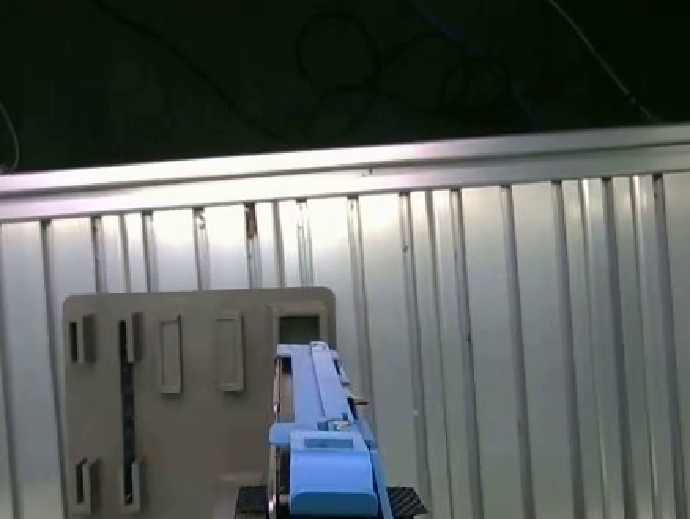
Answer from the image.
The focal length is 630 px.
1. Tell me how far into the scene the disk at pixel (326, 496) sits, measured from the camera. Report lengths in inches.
approximately 4.8 inches
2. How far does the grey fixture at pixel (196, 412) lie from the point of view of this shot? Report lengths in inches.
approximately 18.3 inches
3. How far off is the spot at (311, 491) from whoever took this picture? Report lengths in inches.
approximately 4.8 inches
